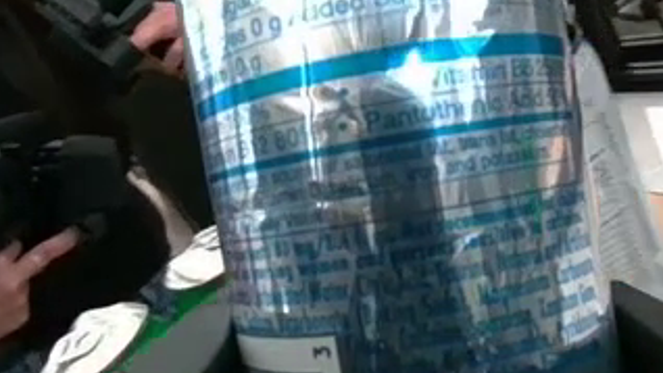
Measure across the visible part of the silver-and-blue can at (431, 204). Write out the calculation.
Physical size: about 4.6 cm
Endpoints: (225, 240), (586, 178)
Apparent size = sqrt((586 - 225)^2 + (240 - 178)^2) = 366 px
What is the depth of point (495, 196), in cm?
7.5
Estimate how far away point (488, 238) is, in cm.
7.5
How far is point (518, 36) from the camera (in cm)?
7.8
